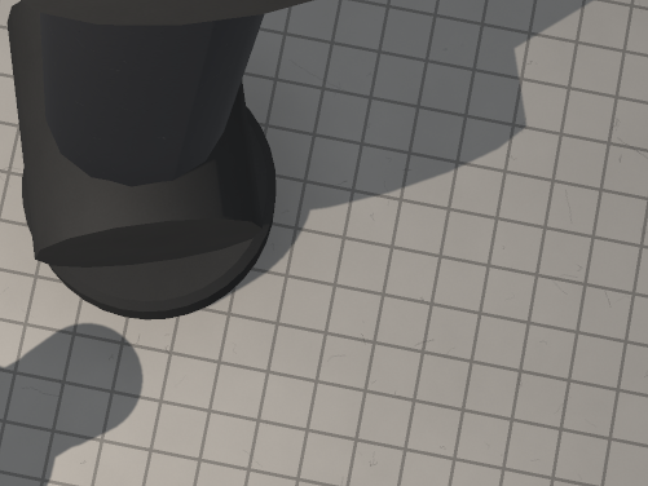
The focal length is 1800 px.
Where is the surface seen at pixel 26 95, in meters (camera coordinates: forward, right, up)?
(0.644, -0.107, 0.053)

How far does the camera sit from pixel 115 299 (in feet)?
2.506

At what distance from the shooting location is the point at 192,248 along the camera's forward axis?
26.79 inches

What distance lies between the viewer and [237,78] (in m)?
0.545

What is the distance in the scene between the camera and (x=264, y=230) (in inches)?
30.46

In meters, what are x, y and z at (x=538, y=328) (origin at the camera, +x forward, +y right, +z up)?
(0.805, 0.095, -0.038)

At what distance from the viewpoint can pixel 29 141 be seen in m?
0.643

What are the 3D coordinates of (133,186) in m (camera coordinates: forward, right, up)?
(0.619, -0.065, 0.019)

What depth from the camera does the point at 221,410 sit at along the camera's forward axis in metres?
0.792

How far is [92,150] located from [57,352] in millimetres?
228

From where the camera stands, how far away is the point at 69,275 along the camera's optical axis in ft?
2.510

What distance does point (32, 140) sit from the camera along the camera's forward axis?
0.641 meters

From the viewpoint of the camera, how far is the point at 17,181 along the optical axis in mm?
805
